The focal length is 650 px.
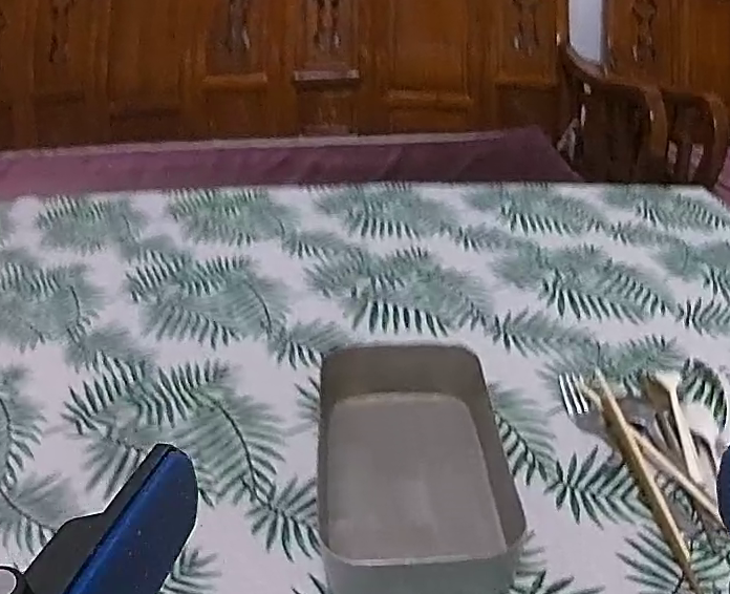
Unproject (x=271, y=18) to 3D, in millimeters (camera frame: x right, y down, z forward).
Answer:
(-245, -670, 1461)

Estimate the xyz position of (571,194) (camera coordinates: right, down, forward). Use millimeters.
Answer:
(306, -152, 920)

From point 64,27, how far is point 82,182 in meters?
0.50

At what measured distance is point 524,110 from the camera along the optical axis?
1.52 m

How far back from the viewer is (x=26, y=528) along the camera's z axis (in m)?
0.41

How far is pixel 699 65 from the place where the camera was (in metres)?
1.48

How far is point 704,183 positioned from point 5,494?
1.14 m

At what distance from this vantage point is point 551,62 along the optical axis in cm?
148.7

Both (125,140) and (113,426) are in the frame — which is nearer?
(113,426)

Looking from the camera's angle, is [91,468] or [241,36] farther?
[241,36]

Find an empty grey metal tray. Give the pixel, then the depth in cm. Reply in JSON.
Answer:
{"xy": [420, 475], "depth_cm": 46.0}

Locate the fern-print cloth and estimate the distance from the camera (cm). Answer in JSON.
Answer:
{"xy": [208, 349], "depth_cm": 60.3}

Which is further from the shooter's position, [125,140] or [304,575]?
[125,140]

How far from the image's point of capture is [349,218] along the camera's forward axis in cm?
84.5

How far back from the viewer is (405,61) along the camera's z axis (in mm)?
1492

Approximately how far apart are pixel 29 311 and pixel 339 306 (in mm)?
352

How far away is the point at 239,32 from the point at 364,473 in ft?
4.28

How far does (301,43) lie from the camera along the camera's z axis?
1.48 meters

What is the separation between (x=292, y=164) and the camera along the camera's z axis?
1.36m
